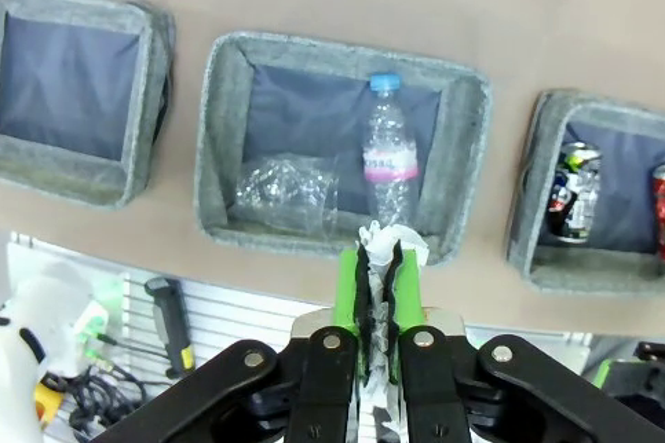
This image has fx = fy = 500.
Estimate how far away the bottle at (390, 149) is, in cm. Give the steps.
Physical span: about 5.6 cm
Opposite edges: (364, 149), (416, 149)
Span in pixels = 416 - 364 = 52 px
Distance from the camera = focal length * physical span / span in pixels = 500 * 5.6 / 52 = 53.8 cm
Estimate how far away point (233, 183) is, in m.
0.564
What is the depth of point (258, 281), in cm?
60.5
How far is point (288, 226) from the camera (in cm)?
56.0
